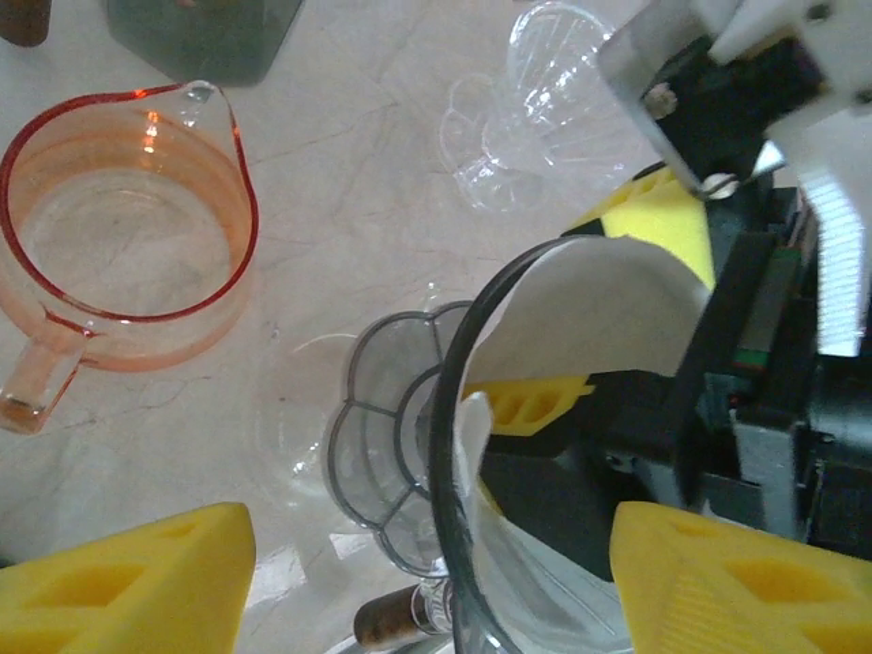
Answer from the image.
Q: If the orange measuring jug seen at 130,232 and the white coffee filter seen at 620,314 traded places, would the orange measuring jug seen at 130,232 then be on the right or left of the white coffee filter seen at 620,314 in the photo?
A: right
Q: Suppose wrapping paper unrolled sideways across the frame reached the orange measuring jug seen at 130,232 first and the white coffee filter seen at 620,314 second. Which edge, right or left, did it start at?
A: left
